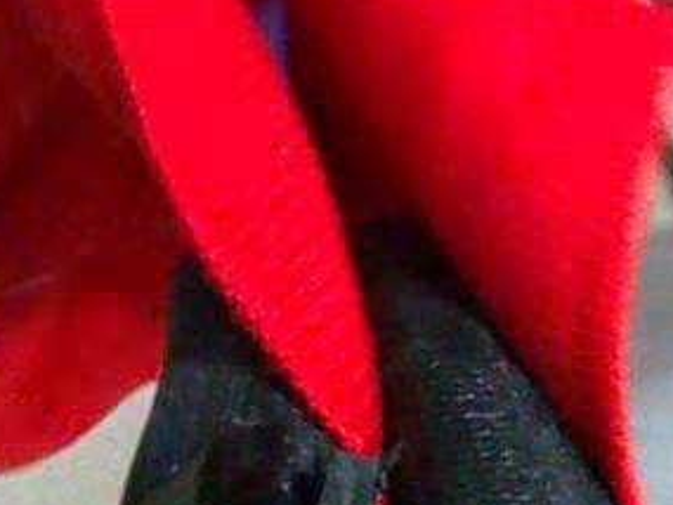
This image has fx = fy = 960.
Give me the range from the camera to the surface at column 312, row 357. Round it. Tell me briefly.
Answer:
The surface at column 312, row 357 sits 6 cm from the camera.
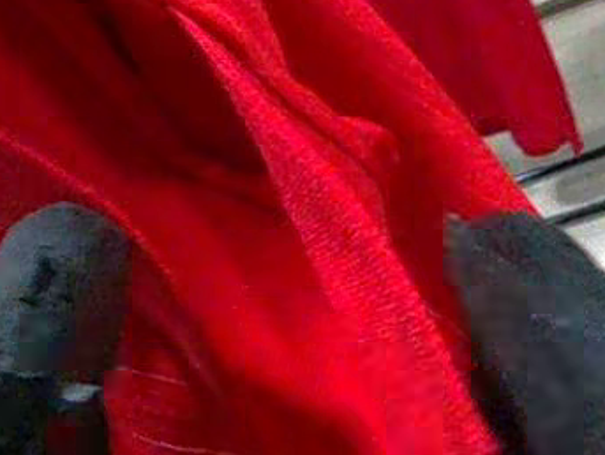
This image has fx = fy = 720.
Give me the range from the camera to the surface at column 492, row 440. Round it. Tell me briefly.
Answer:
The surface at column 492, row 440 sits 8 cm from the camera.
